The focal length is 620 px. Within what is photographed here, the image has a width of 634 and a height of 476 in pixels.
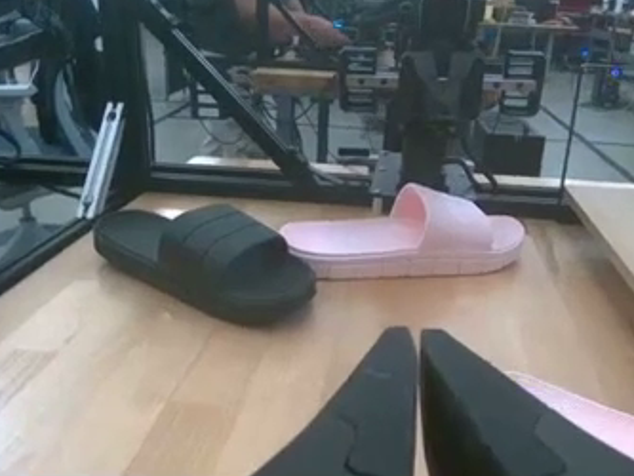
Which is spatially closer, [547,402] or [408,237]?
[547,402]

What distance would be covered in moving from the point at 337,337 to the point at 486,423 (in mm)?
396

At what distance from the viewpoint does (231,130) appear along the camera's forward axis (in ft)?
2.745

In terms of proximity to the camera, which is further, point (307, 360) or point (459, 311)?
point (459, 311)

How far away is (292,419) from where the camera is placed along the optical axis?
14.73 inches

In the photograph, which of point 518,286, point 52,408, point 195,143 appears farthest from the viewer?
point 195,143

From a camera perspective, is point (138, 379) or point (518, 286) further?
point (518, 286)

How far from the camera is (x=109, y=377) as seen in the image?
415 mm

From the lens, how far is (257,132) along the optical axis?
73.3 cm

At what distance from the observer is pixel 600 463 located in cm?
6.1

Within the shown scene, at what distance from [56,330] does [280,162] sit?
35.2 centimetres

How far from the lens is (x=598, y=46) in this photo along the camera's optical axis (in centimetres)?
377.1

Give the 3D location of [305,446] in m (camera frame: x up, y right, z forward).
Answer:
(-0.022, -0.001, 0.066)

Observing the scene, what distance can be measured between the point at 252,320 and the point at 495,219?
287mm

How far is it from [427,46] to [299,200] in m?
0.258

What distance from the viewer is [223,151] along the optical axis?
33.45 inches

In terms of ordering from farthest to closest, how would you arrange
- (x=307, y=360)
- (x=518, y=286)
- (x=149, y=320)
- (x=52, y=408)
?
1. (x=518, y=286)
2. (x=149, y=320)
3. (x=307, y=360)
4. (x=52, y=408)

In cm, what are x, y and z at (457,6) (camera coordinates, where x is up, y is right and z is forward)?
(21.0, 12.9, 56.1)

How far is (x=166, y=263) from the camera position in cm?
50.7

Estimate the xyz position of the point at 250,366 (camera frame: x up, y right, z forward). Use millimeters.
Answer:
(-88, -45, 427)

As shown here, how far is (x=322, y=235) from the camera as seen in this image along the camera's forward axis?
580 millimetres

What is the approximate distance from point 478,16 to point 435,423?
1.822 ft

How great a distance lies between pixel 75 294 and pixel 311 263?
7.72 inches
